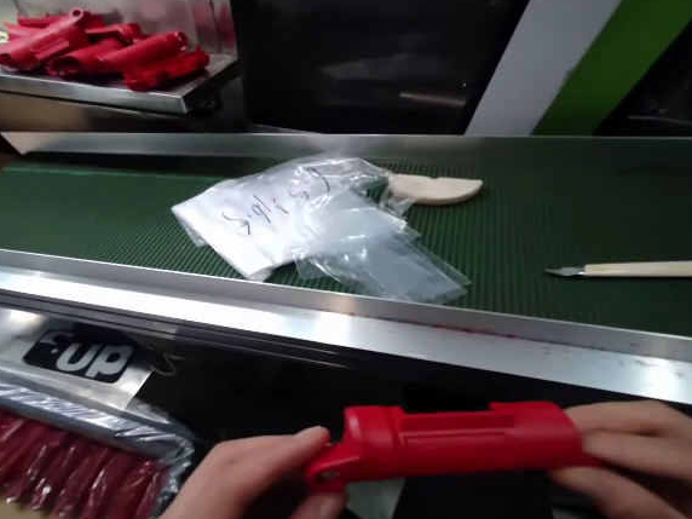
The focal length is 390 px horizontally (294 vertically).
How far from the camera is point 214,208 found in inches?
17.20

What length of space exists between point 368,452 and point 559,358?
20.8 cm

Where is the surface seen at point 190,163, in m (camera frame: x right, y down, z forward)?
(-0.239, -0.195, 0.577)

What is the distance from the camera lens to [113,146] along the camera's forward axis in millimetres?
610

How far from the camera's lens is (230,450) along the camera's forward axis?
0.484 feet

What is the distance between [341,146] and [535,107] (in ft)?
0.80

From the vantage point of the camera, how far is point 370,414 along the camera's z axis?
153 millimetres

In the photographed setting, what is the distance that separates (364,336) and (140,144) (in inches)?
22.28

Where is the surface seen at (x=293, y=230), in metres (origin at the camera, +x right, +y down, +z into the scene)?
(-0.056, -0.040, 0.402)

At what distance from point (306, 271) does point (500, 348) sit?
0.588 feet

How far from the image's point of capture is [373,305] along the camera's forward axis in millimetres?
327

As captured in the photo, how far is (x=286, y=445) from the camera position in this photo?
0.468 ft

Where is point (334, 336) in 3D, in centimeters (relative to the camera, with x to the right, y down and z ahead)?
(-1.1, 8.4, 31.2)

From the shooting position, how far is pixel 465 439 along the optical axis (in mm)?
152

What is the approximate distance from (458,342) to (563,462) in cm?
14.7

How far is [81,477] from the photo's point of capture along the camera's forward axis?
43.4 centimetres

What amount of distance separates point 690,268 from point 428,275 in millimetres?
207

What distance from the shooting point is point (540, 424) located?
0.16m
